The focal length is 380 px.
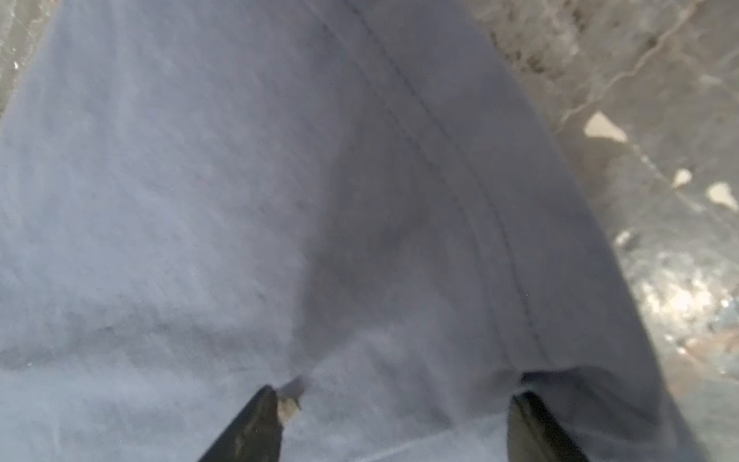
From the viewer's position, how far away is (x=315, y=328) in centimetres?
11.4

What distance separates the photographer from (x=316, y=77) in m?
0.090

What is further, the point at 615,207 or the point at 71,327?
the point at 71,327

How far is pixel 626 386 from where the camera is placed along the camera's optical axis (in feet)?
0.283

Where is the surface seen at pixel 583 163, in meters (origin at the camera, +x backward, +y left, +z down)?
(-0.075, -0.044, -0.013)

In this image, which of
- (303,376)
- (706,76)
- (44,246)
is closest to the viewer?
(706,76)

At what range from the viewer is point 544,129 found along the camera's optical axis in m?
0.076

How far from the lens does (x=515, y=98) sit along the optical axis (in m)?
0.076

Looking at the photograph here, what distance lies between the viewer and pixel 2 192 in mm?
145

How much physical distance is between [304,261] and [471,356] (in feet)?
0.161

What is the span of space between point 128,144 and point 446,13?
0.312ft

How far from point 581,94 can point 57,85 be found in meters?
0.147

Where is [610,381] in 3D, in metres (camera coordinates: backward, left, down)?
(-0.087, -0.055, 0.032)

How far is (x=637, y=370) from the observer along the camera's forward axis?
8.4cm

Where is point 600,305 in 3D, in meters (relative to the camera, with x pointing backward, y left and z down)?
(-0.083, -0.051, 0.015)

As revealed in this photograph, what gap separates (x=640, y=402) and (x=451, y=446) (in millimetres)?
49

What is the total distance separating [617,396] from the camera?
0.288 ft

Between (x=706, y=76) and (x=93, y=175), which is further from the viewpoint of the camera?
(x=93, y=175)

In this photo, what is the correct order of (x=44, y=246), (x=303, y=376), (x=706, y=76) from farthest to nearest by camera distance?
(x=44, y=246) → (x=303, y=376) → (x=706, y=76)

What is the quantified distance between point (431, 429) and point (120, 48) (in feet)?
0.426

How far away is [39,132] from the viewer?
5.15 inches

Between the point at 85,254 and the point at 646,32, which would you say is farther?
the point at 85,254

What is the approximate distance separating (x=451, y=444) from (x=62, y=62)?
15.3cm
